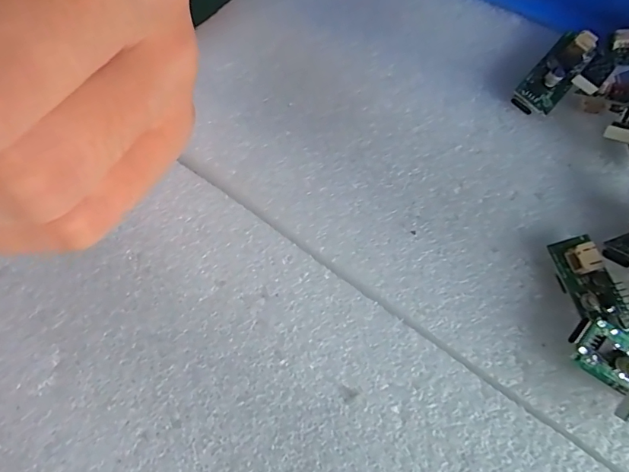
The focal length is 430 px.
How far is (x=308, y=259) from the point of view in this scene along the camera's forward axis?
0.128 metres

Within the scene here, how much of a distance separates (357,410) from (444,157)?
0.283ft

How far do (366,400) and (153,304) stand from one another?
0.064 meters

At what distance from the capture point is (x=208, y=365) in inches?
4.50

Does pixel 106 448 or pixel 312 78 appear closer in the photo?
pixel 106 448

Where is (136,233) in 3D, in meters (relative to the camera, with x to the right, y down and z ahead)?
(-0.052, -0.001, 0.123)

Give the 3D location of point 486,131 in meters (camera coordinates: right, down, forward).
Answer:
(0.059, -0.036, 0.154)

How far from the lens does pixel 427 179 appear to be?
0.145 metres

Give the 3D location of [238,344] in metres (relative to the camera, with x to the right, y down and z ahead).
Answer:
(-0.021, 0.029, 0.117)

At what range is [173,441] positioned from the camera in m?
0.107

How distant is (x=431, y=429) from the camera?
4.55 inches

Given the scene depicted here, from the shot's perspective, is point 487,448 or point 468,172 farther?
point 468,172

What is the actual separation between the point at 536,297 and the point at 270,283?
0.079 meters

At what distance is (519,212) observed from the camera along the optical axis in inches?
5.61

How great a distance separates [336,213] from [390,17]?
0.091 metres

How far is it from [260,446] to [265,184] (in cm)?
7.4

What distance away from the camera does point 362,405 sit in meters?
0.116

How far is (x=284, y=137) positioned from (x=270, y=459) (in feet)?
0.318

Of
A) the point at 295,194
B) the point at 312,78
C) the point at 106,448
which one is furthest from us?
the point at 312,78

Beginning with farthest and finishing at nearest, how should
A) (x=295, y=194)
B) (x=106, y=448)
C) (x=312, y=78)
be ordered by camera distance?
(x=312, y=78) > (x=295, y=194) > (x=106, y=448)

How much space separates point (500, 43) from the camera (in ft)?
0.557

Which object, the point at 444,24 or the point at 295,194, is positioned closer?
the point at 295,194

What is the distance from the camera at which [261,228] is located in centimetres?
12.9
